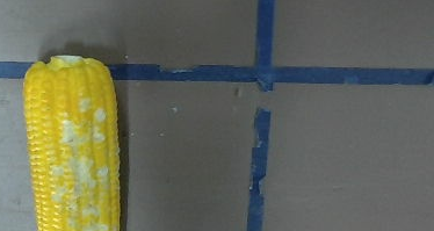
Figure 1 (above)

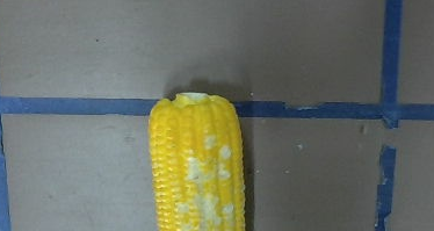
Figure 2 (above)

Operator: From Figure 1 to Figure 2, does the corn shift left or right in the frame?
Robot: right
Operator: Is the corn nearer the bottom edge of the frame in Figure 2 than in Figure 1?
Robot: yes
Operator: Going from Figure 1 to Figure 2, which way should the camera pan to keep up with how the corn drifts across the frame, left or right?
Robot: right
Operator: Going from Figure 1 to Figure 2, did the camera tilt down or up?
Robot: up
